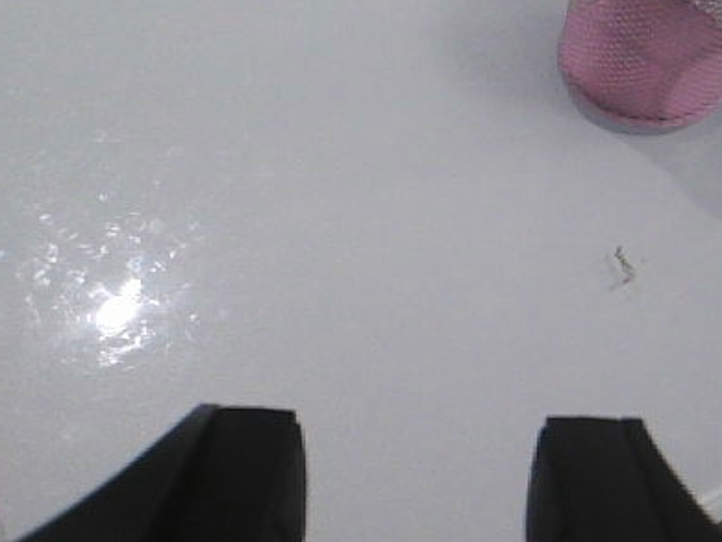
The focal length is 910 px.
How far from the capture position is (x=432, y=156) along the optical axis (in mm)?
396

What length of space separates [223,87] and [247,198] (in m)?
0.06

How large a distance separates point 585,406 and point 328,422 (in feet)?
0.32

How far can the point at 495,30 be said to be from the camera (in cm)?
42.8

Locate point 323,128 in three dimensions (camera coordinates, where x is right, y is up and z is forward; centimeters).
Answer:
(-1.7, 6.4, 40.6)

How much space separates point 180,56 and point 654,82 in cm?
21.5

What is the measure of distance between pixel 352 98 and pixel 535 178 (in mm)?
92

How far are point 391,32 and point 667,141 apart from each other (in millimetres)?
138

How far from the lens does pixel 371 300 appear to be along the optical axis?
364 millimetres

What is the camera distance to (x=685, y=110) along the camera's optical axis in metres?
0.39

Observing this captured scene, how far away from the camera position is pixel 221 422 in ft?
0.37

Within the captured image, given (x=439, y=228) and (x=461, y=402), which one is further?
(x=439, y=228)

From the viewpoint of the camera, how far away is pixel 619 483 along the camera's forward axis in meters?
0.10

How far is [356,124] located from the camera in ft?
1.33

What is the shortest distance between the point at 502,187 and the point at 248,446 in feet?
0.97

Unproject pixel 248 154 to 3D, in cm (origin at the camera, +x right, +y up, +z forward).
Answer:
(-4.9, 5.1, 40.2)

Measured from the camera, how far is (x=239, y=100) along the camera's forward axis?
0.42 meters

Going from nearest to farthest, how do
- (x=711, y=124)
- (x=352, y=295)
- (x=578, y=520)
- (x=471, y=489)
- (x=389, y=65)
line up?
(x=578, y=520)
(x=471, y=489)
(x=352, y=295)
(x=711, y=124)
(x=389, y=65)

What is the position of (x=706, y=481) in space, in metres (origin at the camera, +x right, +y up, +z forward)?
(0.125, -0.076, 0.322)

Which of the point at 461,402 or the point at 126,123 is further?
the point at 126,123

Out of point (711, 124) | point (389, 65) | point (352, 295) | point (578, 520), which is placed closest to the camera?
point (578, 520)

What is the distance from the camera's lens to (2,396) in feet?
1.16
